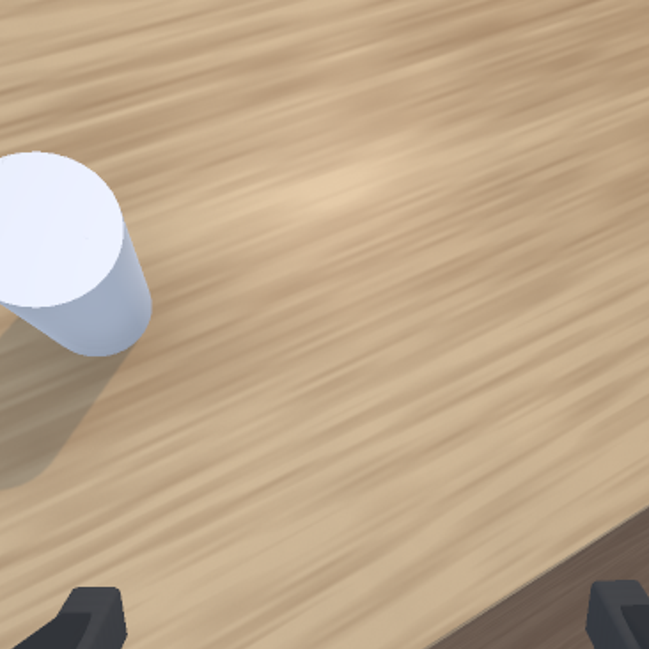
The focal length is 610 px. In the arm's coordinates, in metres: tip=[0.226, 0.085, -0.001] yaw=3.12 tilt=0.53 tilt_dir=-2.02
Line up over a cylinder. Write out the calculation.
Cylinder: at (52, 250)
Going straight down, the gripper lands at: (291, 537)
Error right in the picture ≈ -0.065 m
Error up in the picture ≈ 0.076 m
Picture right, in the arm's axes = (cos(yaw), sin(yaw)) = (cos(3.12), sin(3.12)) = (-1.000, 0.022)
Picture up, in the arm's axes = (-sin(yaw), cos(yaw)) = (-0.022, -1.000)
Move = error right * picture right + error up * picture up = -0.065 * (-1.000, 0.022) + 0.076 * (-0.022, -1.000) = (0.063, -0.077) m
Target = tip + move = (0.226, 0.085) + (0.063, -0.077) = (0.289, 0.008) m
Distance to move = sqrt(0.063^2 + (-0.077)^2) = 0.099 m
Already lined up (within 0.02 m)? 0.099 >= 0.02, so no
